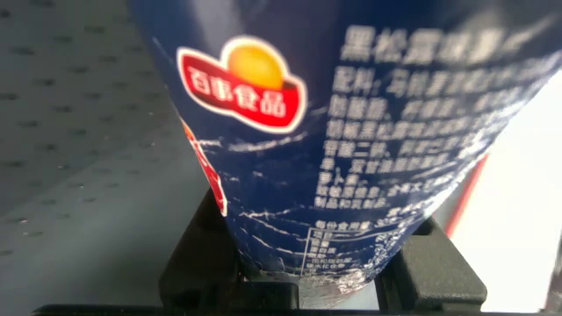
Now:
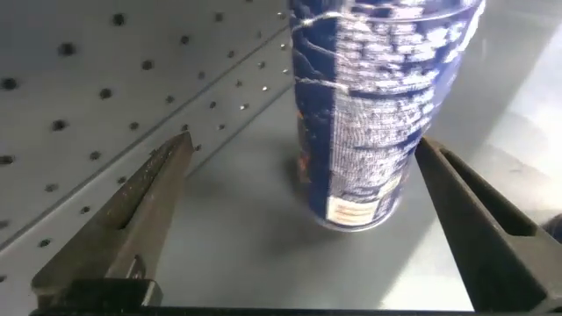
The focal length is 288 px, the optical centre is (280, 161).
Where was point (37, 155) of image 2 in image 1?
[116, 120]
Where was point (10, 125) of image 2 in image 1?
[113, 103]
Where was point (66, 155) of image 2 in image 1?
[127, 123]
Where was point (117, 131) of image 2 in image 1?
[151, 116]
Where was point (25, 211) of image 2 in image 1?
[101, 149]
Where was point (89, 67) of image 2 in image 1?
[149, 83]
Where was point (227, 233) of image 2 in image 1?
[201, 183]
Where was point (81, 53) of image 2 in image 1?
[148, 76]
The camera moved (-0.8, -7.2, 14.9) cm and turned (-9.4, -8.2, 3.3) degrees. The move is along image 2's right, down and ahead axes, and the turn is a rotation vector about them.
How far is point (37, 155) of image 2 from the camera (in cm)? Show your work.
Same point in image 1: (116, 120)
Lens distortion: small
With the camera's turn undone = (116, 120) rotated by (9.4, 8.2, -3.3) degrees = (159, 83)
Parallax in x = 159 − 37 = 122 px
Pixels from centre = 159 − 280 = -121 px
Depth = (focal length × move right − pixels from centre × move ahead) ÷ parallax = (288 × (-0.8) − (-121) × 14.9) ÷ 122 = (-230.4 − (-1802.9)) ÷ 122 = 1572.5 ÷ 122 = 12.9 cm
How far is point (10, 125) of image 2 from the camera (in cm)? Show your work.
Same point in image 1: (113, 103)
Lens distortion: small
With the camera's turn undone = (113, 103) rotated by (9.4, 8.2, -3.3) degrees = (154, 66)
Parallax in x = 154 − 10 = 144 px
Pixels from centre = 154 − 280 = -126 px
Depth = (focal length × move right − pixels from centre × move ahead) ÷ parallax = (288 × (-0.8) − (-126) × 14.9) ÷ 144 = (-230.4 − (-1877.4)) ÷ 144 = 1647 ÷ 144 = 11.4 cm
